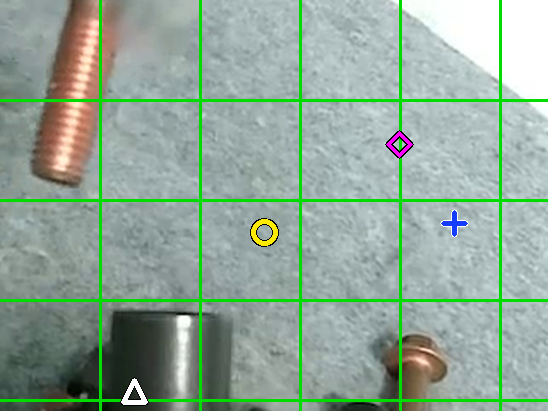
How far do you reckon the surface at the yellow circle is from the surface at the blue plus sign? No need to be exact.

4 inches.

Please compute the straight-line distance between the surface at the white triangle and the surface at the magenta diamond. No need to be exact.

11 inches.

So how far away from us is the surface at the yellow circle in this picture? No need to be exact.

11 inches.

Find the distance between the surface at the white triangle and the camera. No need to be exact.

4 inches.

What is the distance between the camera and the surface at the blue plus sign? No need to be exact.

13 inches.

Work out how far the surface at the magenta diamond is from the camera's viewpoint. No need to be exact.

14 inches.

